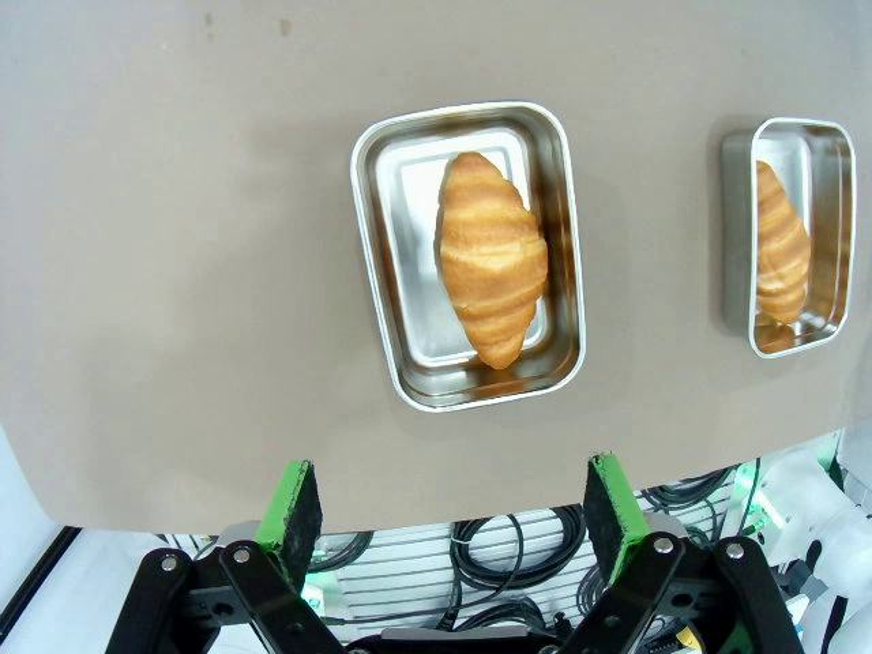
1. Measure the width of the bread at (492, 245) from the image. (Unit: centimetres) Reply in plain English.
Close to 6.7 centimetres.
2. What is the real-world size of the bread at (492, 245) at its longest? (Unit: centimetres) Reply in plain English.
Around 13.6 centimetres long.
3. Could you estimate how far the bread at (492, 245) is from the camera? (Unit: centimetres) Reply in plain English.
Close to 29.2 centimetres.
